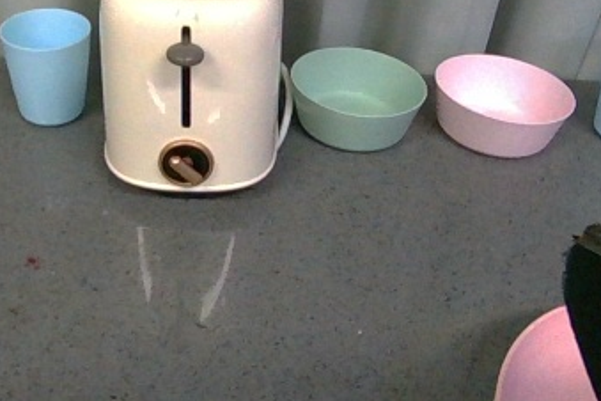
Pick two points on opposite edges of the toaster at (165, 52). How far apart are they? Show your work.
True span ≈ 12.4 cm
Edges: (102, 55), (281, 47)
Apparent span = √((281 − 102)² + (55 − 47)²) = 179 px
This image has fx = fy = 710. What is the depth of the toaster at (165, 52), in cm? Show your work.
Distance = focal length × true span ÷ apparent span = 710 × 12.4 ÷ 179 = 49.2 cm
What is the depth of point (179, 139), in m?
0.500
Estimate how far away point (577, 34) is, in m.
0.691
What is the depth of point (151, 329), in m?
0.438
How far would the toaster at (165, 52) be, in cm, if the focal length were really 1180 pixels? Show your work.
Distance = focal length × true span ÷ apparent span = 1180 × 12.4 ÷ 179 = 81.7 cm
